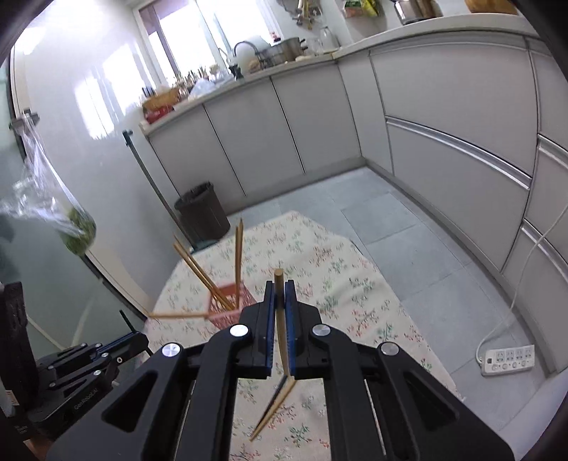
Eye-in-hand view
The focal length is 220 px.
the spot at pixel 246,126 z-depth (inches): 45
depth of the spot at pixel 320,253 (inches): 20
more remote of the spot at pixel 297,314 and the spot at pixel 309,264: spot at pixel 309,264
